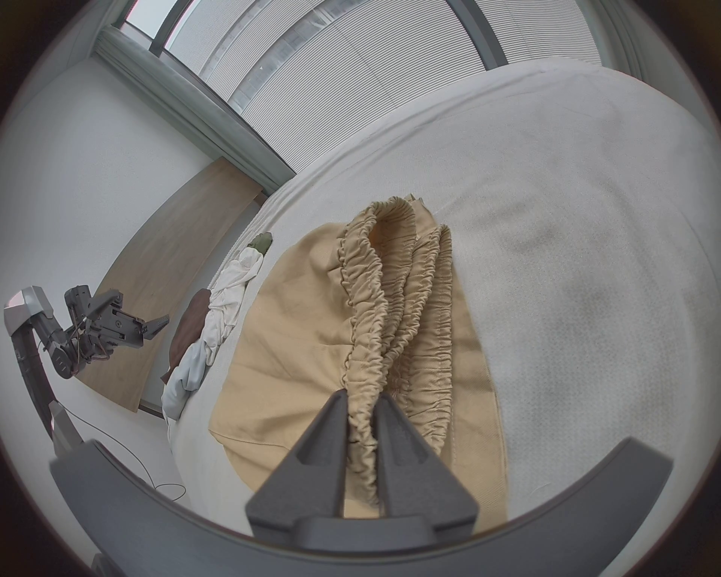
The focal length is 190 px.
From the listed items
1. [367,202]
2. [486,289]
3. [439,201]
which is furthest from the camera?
[367,202]

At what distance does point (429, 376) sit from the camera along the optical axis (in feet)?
0.299

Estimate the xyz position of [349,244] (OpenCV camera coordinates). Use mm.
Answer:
(-5, -24, 101)

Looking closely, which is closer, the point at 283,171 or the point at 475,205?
the point at 475,205

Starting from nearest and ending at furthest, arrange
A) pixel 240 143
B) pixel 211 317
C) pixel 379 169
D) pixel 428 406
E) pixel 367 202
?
pixel 428 406
pixel 367 202
pixel 379 169
pixel 211 317
pixel 240 143

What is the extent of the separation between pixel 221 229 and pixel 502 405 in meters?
1.291

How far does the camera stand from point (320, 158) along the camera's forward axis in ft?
2.999

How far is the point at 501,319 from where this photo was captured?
9.3 cm

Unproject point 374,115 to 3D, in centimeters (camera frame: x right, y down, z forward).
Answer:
(8.2, -93.9, 83.7)

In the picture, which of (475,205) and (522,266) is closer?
(522,266)

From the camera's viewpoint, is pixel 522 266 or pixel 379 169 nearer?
pixel 522 266

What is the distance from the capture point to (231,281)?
0.399 metres

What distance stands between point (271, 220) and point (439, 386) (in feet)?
2.184

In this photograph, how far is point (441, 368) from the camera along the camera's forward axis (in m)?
0.091

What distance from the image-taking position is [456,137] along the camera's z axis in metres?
0.224

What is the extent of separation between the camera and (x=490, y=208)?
0.430ft

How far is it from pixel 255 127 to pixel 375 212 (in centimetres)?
145.8

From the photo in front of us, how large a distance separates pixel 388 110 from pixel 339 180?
0.828m

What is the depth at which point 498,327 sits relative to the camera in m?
0.092

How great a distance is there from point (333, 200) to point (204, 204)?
3.411 ft

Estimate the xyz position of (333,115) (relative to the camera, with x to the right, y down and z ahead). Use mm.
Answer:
(-148, -972, 859)

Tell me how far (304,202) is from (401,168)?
12.14 inches

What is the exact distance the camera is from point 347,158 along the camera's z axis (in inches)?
19.46
